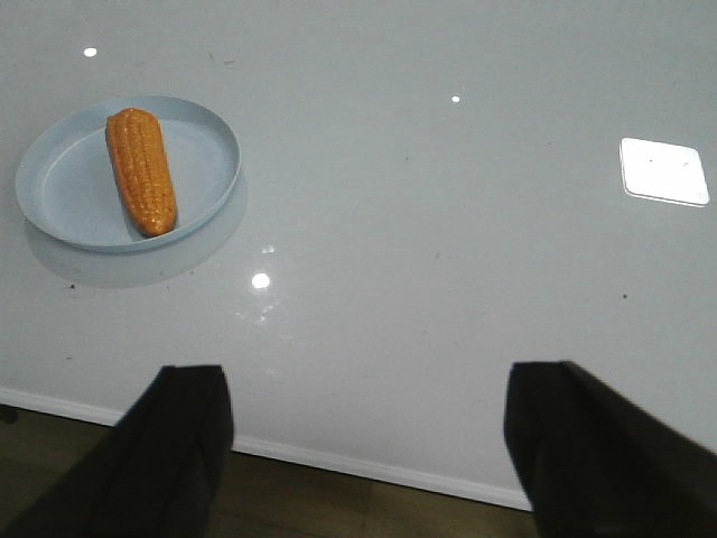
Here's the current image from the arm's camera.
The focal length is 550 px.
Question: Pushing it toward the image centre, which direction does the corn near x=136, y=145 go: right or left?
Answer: right

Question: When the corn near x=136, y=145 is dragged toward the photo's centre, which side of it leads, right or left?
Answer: right

